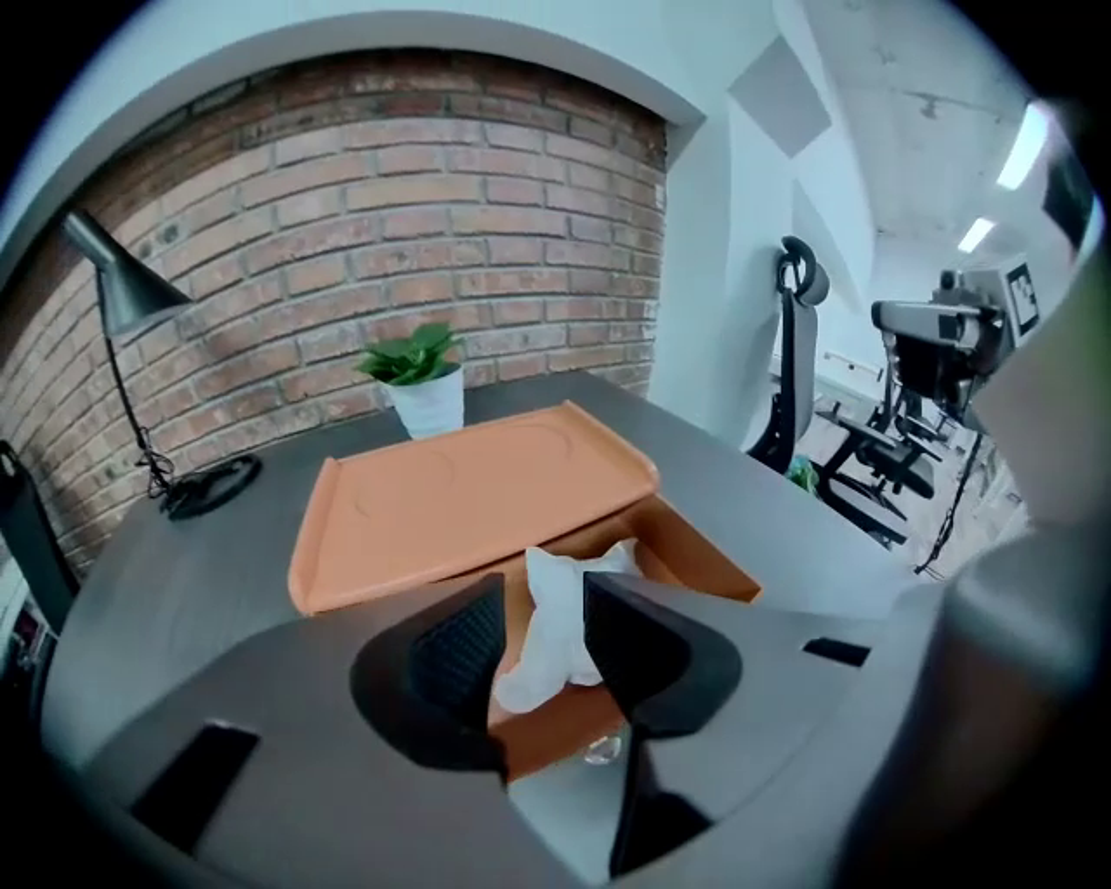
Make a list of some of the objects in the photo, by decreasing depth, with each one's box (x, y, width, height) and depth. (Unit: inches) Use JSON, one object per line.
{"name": "potted green plant", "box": [358, 323, 105, 116], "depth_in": 12.0}
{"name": "orange storage box", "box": [288, 403, 472, 377], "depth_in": 6.7}
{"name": "orange box lid", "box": [288, 401, 370, 214], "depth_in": 6.0}

